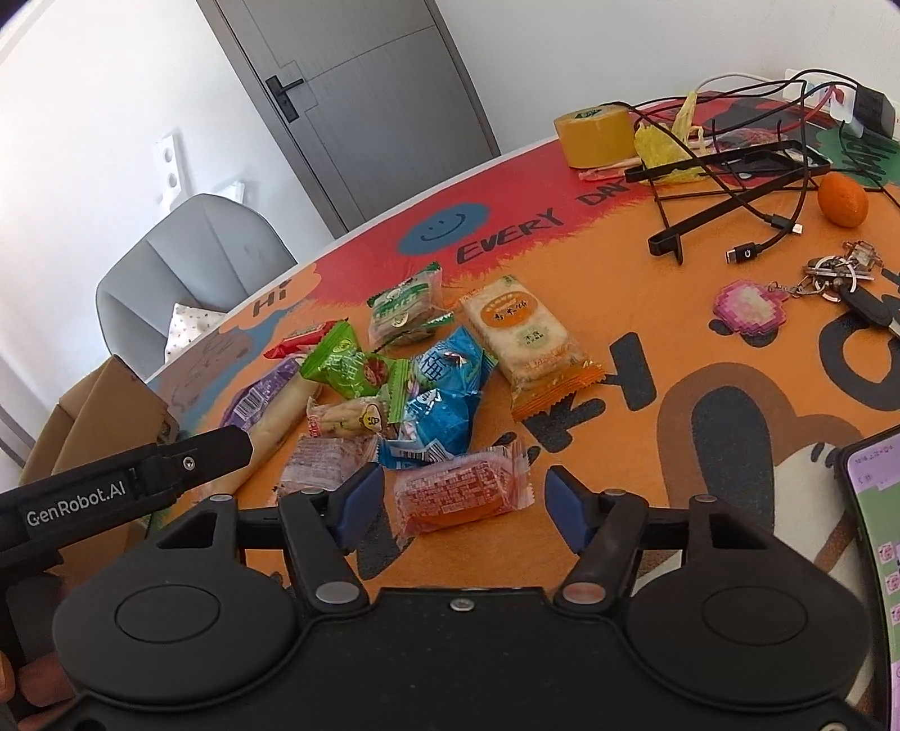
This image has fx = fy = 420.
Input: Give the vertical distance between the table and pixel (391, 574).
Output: Its height is 0.0 centimetres.
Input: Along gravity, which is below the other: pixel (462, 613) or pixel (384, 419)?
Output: It's pixel (384, 419).
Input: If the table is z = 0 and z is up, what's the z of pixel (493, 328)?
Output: It's 2.4 centimetres up.
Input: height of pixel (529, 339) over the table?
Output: Its height is 2.3 centimetres.
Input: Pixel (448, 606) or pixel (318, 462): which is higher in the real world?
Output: It's pixel (448, 606).
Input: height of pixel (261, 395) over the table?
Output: It's 3.0 centimetres up.
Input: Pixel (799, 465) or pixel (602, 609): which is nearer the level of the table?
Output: It's pixel (799, 465).
